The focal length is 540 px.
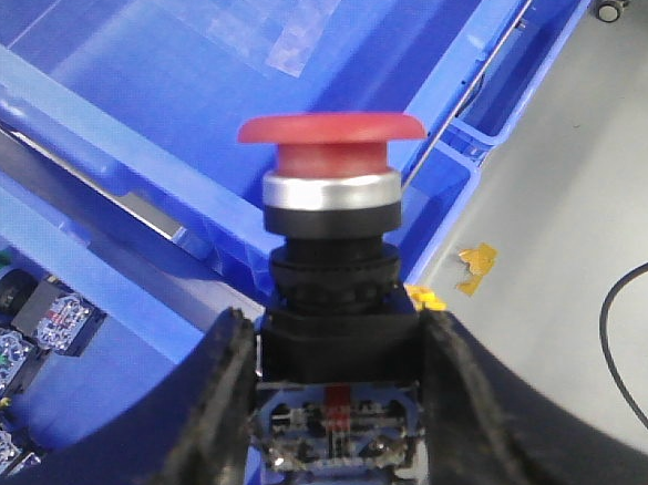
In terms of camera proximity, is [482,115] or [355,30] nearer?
[355,30]

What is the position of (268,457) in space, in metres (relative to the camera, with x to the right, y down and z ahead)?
(-0.012, 0.046, 0.118)

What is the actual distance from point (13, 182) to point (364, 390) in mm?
199

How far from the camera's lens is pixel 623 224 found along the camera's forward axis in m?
1.220

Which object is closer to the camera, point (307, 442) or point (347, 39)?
point (307, 442)

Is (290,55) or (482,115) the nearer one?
(290,55)

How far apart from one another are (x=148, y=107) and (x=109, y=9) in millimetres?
93

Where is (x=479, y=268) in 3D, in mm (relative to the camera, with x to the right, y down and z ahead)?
(341, 57, 1191)

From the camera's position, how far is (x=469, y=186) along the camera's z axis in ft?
2.782

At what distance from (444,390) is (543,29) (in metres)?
1.195

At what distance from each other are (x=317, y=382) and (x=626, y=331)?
122.4cm

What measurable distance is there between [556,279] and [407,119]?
3.902 ft

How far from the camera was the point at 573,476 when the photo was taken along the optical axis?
6.4 cm

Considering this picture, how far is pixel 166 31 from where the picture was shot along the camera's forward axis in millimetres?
440

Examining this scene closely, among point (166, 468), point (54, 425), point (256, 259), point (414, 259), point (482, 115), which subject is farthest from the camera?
point (482, 115)

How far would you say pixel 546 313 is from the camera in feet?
3.808

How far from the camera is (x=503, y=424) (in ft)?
0.254

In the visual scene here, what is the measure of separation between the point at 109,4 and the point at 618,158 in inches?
47.32

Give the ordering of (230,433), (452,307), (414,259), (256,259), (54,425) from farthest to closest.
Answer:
(452,307) > (414,259) > (54,425) > (256,259) > (230,433)

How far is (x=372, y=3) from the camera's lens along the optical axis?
0.473 m

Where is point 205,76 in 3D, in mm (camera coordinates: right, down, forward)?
(-95, -133, 433)

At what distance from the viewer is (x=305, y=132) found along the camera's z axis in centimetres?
10.2

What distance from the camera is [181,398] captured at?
8.5 centimetres
